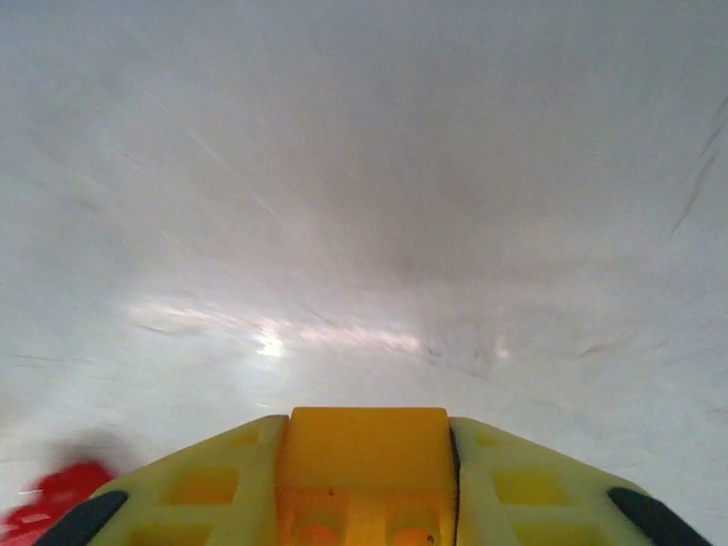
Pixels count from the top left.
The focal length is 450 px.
**Question:** Which is the more distant of point 687,98 and point 107,404?
**Answer:** point 107,404

**Question:** Which is the more distant of point 54,69 and point 302,433?
**Answer:** point 54,69

**Question:** Which is the more distant of point 314,521 and point 683,342?
**Answer:** point 683,342

**Question:** How long would a straight line from point 496,211 to point 107,404 be in cm?
**Answer:** ~16.3 cm

